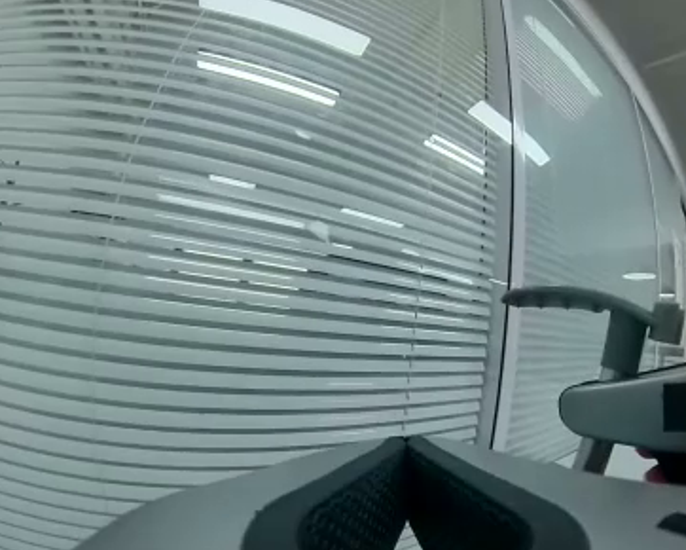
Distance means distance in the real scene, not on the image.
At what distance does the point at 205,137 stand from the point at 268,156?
6.7cm

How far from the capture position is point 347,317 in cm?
31.9

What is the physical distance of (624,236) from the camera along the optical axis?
1.869 feet

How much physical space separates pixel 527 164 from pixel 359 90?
0.328 m

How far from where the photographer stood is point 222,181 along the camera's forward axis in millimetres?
284

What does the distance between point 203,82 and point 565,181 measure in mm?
647

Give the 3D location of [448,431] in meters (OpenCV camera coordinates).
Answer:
(0.141, 0.223, 0.349)

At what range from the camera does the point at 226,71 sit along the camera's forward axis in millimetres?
287

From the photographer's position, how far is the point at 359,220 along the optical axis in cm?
33.1

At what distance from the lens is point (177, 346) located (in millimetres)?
261

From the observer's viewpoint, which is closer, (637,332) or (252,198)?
(637,332)

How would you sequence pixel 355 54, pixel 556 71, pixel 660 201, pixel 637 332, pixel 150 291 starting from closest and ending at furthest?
pixel 637 332 < pixel 150 291 < pixel 355 54 < pixel 556 71 < pixel 660 201

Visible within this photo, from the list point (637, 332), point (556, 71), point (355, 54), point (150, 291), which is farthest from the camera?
point (556, 71)

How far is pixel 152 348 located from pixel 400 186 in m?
0.323

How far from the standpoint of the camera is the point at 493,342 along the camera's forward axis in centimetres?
38.4

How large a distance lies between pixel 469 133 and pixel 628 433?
0.444m

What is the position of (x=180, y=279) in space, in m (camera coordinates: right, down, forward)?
(-0.154, 0.003, 0.267)

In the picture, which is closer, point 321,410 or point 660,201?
point 321,410

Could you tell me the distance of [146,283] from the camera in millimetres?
255

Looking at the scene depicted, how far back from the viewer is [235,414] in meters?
0.273

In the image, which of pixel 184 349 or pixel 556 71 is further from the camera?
pixel 556 71

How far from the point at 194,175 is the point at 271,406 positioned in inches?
9.60

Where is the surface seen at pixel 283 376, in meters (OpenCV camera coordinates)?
(-0.064, 0.104, 0.291)
